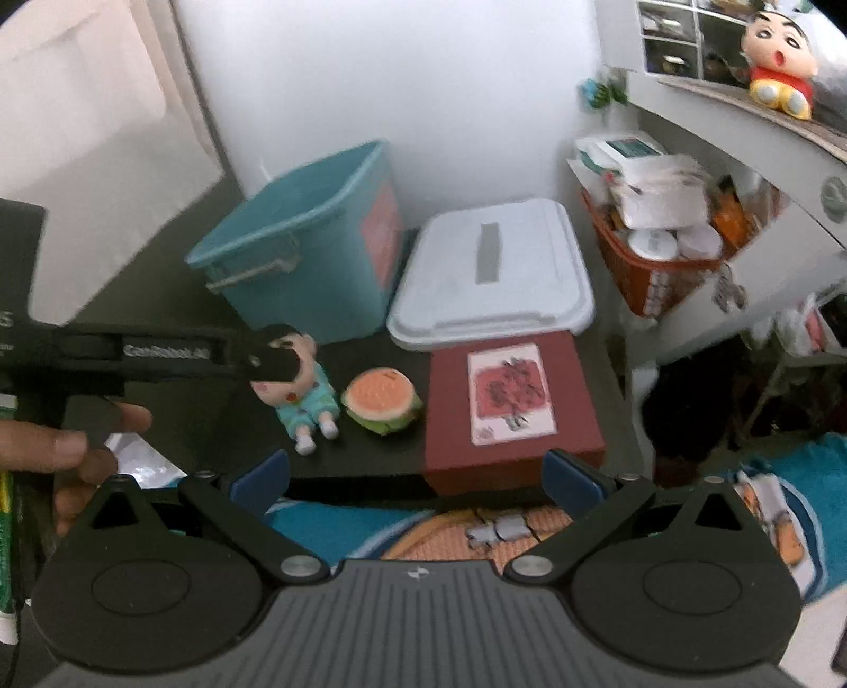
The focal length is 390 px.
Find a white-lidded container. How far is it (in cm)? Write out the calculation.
Pixel: (495, 271)
Edges: (401, 283), (584, 263)
Span in pixels = √((584 − 401)² + (283 − 263)²) = 184 px
Real span ≈ 19.9 cm
Distance from the camera = focal length × real span ÷ span in pixels = 390 × 19.9 ÷ 184 = 42.2 cm
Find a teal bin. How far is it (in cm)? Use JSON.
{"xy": [307, 256], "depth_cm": 33.9}
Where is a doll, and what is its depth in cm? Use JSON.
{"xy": [304, 402], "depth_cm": 32.7}
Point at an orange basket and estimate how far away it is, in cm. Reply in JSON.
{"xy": [651, 287], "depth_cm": 34.1}
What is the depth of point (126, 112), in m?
0.339
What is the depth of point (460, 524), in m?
0.256
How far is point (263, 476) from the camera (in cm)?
10.2
